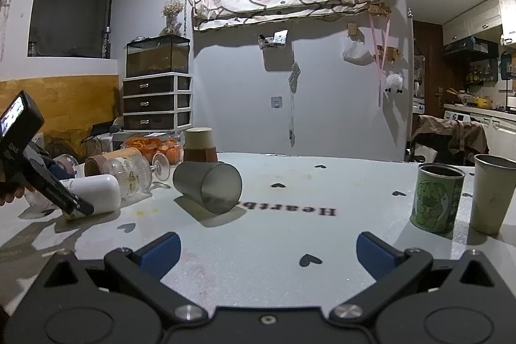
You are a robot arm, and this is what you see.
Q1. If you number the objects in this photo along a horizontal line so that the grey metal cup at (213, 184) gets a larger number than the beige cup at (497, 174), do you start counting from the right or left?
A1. Right

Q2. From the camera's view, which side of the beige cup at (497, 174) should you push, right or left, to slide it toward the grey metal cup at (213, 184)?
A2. Right

